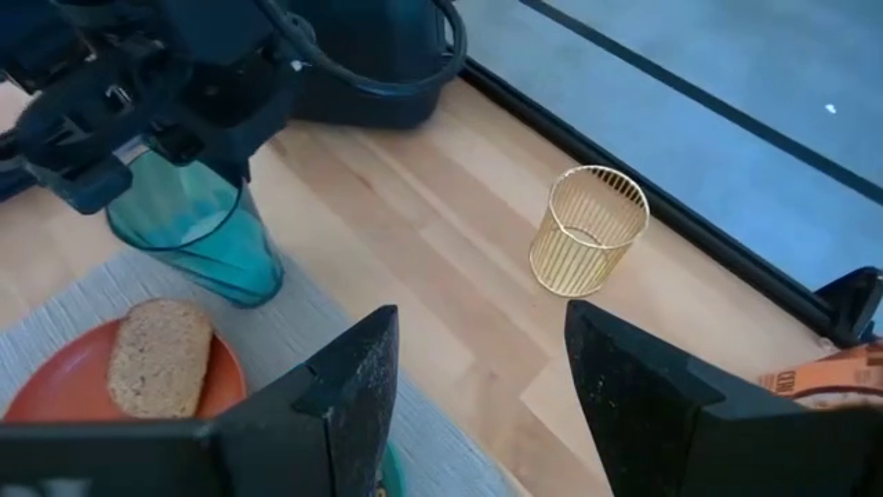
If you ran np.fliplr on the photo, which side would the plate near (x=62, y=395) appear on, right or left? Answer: right
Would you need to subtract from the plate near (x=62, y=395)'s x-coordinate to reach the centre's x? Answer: no
